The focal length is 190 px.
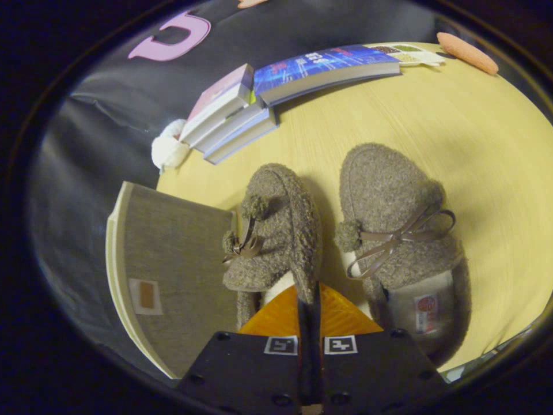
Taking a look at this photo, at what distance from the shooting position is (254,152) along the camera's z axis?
31.4cm

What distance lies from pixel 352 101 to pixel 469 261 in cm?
29.8

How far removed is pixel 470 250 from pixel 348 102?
0.288 metres

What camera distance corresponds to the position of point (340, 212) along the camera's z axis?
0.194m

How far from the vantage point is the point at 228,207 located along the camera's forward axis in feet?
1.004

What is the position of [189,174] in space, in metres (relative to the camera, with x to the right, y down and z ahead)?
(-0.224, -0.096, 0.442)

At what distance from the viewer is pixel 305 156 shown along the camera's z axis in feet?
0.815

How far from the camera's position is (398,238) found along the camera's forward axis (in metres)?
0.103

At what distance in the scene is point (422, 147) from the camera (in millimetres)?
160

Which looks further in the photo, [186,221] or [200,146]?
[200,146]

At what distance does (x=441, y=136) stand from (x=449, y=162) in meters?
0.044

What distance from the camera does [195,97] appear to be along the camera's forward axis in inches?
23.27

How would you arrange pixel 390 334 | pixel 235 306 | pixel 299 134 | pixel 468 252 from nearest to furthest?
pixel 390 334, pixel 468 252, pixel 235 306, pixel 299 134

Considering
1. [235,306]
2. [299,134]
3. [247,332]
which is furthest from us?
[299,134]

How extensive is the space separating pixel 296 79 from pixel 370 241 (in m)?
0.289

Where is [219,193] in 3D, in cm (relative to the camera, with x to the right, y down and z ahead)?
(-10.5, -2.8, 33.4)

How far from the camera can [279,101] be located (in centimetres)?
27.5

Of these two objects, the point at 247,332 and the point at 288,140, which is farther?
the point at 288,140

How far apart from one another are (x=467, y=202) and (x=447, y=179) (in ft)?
0.119

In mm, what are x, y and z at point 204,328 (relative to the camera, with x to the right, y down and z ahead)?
(-91, 153, 161)

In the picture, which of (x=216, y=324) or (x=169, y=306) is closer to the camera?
(x=169, y=306)

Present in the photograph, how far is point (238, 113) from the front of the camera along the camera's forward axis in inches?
11.04

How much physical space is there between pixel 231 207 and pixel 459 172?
0.321 meters
